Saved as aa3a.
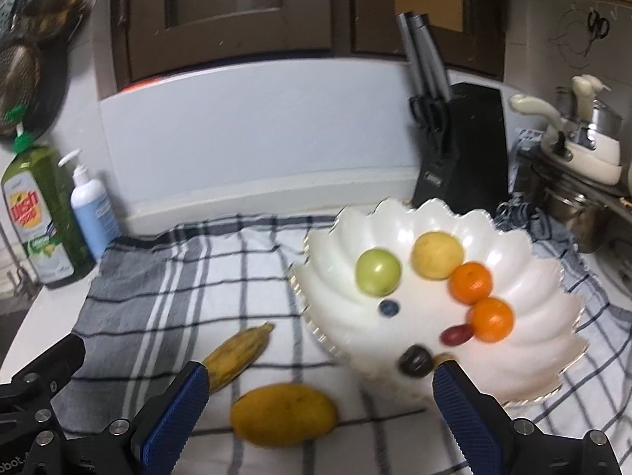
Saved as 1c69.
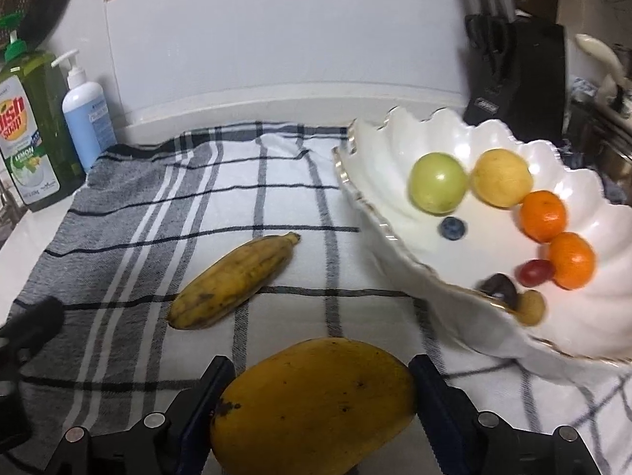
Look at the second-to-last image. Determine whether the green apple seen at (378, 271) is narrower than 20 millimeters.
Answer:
No
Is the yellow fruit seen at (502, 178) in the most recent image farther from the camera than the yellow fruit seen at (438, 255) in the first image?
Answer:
No
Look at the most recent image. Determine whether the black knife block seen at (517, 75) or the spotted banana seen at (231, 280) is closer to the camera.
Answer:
spotted banana
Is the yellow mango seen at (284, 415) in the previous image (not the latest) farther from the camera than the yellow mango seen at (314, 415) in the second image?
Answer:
Yes
